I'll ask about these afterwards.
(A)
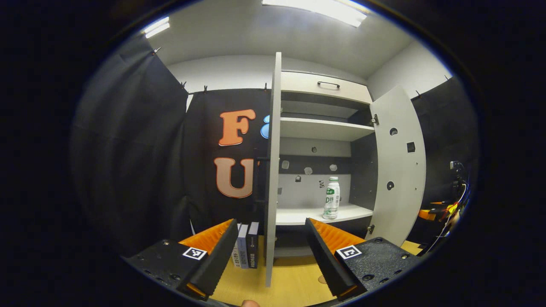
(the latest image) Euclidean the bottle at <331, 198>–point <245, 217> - 66 centimeters
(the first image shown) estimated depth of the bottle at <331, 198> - 49 centimeters
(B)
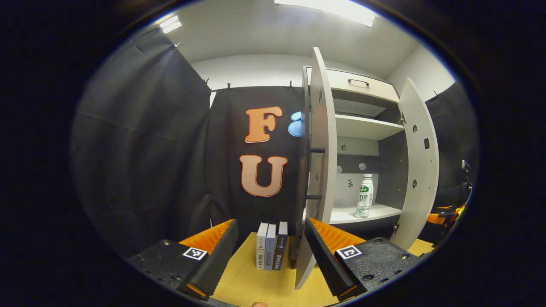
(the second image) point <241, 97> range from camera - 103 centimeters
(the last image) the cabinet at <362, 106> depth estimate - 63 centimeters
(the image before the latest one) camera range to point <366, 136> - 62 centimeters
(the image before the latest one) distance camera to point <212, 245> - 8 centimeters
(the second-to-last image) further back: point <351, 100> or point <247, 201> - point <247, 201>
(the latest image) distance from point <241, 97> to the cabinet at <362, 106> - 91 centimeters
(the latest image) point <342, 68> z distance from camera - 149 centimeters
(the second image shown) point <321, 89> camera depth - 27 centimeters
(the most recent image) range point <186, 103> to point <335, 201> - 112 centimeters
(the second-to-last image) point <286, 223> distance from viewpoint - 46 centimeters
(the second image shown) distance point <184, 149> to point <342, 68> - 233 centimeters
